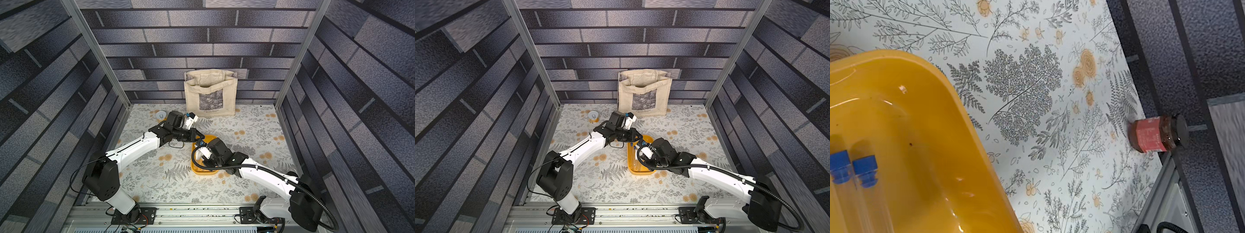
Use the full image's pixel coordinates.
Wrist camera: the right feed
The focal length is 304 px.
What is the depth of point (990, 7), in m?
0.356
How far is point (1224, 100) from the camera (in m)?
0.575
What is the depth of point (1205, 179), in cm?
65.8
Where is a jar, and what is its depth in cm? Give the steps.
Position in the image: (1159, 134)
Opposite edges: (1155, 117), (1162, 151)
Size in pixels = √((1162 - 1155)² + (151 - 117)²) = 35 px
Actual size ≈ 5.5 cm
Distance from the camera = focal length × actual size / size in pixels = 304 × 5.5 / 35 = 47.8 cm
